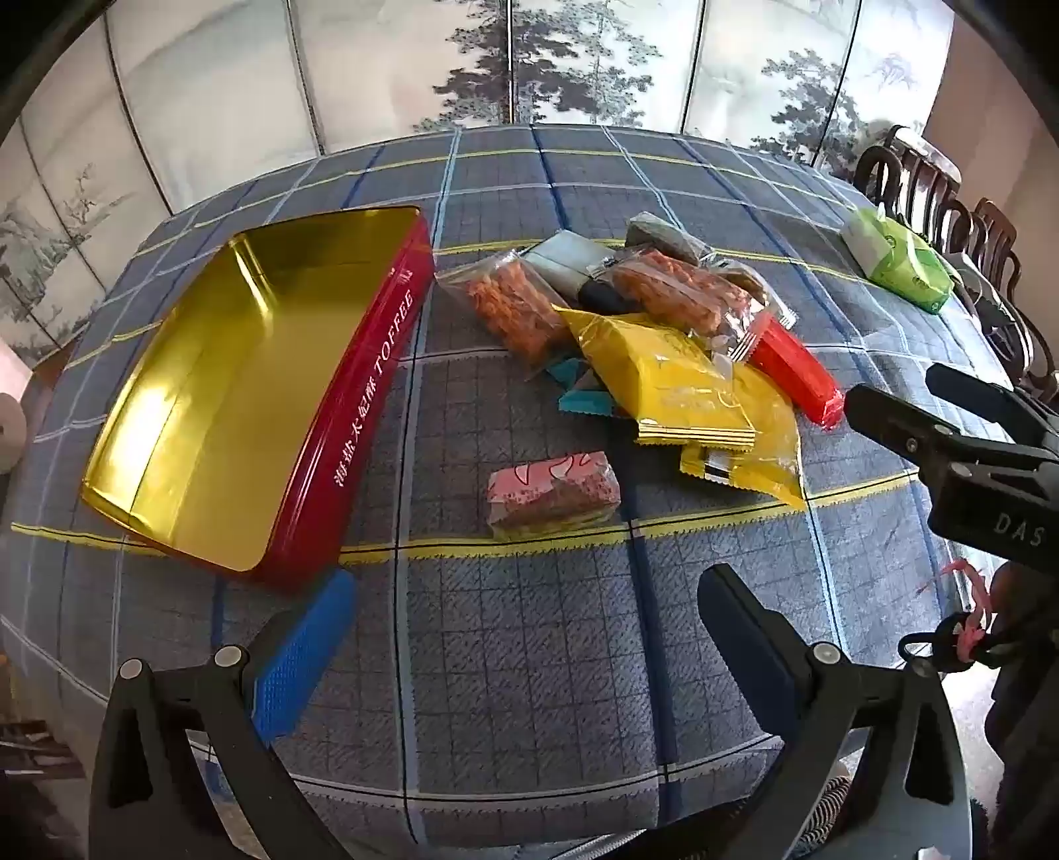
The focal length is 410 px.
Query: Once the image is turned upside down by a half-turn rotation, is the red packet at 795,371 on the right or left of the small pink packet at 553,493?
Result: Left.
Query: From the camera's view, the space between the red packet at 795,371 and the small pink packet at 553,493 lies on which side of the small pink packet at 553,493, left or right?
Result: Right.
